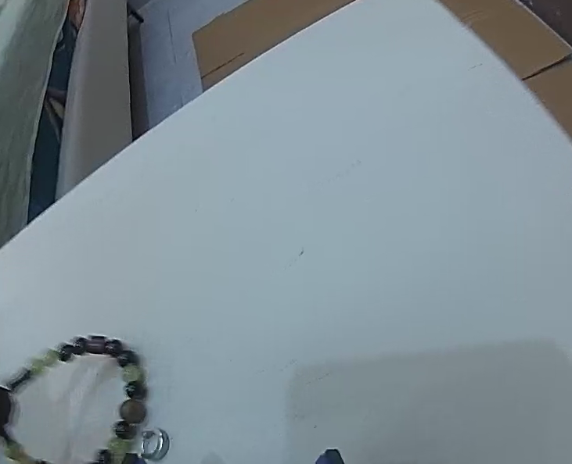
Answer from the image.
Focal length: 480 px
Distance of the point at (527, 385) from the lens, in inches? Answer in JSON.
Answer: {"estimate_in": 4.6}
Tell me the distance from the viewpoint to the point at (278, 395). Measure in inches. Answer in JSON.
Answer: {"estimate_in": 6.0}
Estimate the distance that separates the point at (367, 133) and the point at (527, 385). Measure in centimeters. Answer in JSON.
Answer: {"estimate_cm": 11.1}
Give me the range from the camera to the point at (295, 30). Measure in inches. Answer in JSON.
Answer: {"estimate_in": 41.1}
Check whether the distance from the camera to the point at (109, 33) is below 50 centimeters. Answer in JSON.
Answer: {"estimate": false}
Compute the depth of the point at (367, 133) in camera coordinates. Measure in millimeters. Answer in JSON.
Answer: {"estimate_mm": 186}
